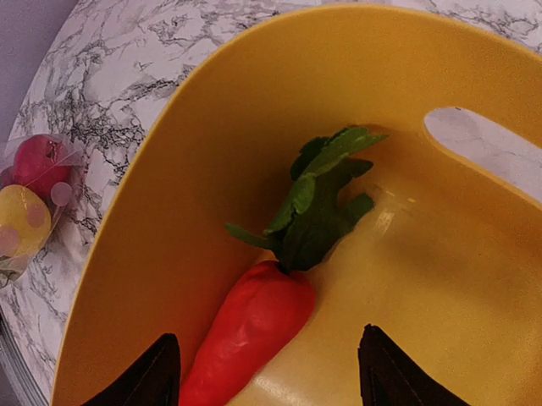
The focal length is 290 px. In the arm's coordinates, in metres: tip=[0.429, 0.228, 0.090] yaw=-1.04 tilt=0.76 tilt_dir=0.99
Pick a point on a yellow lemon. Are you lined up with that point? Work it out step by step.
Yellow lemon: pixel (25, 216)
Where the gripper would land if it went straight down: (303, 321)
Offset right in the image ≈ -0.264 m
Offset up in the image ≈ 0.067 m
Image right, in the arm's axes = (cos(yaw), sin(yaw)) = (cos(-1.04), sin(-1.04)) = (0.506, -0.862)
Image up, in the arm's axes = (-sin(yaw), cos(yaw)) = (0.862, 0.506)
Move = offset right × image right + offset up × image up = -0.264 × (0.506, -0.862) + 0.067 × (0.862, 0.506) = (-0.076, 0.261) m
New position = tip + move = (0.429, 0.228) + (-0.076, 0.261) = (0.353, 0.489) m
Distance to move = √((-0.076)² + 0.261²) = 0.272 m
Lined up (within 0.02 m)? 0.272 ≥ 0.02, so no
